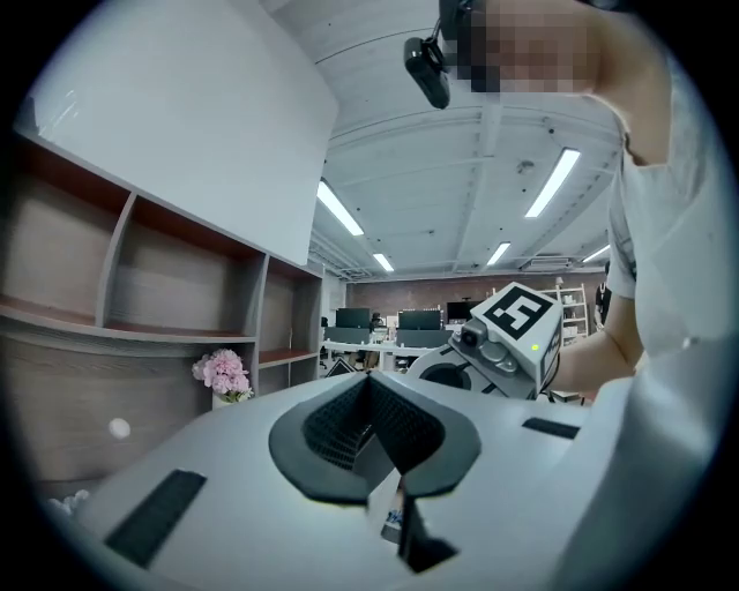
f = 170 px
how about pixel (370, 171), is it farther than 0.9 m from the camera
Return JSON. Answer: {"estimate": true}
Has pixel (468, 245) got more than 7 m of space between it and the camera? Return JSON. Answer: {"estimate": false}
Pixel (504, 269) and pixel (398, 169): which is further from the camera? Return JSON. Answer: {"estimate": "pixel (504, 269)"}
